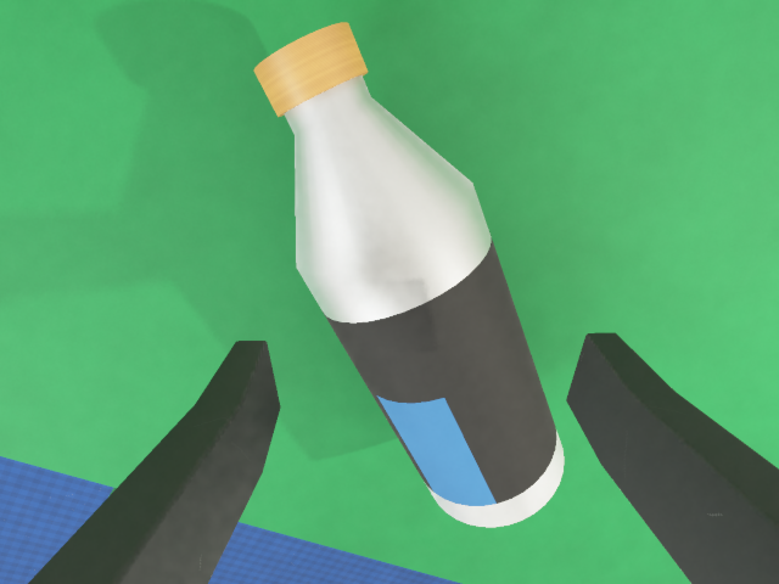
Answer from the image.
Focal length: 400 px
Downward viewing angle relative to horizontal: 65 deg
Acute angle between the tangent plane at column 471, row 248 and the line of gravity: 50 deg
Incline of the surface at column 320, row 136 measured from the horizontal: 35 deg
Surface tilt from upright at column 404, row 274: 88 deg
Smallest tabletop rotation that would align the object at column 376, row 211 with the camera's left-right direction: 66 deg
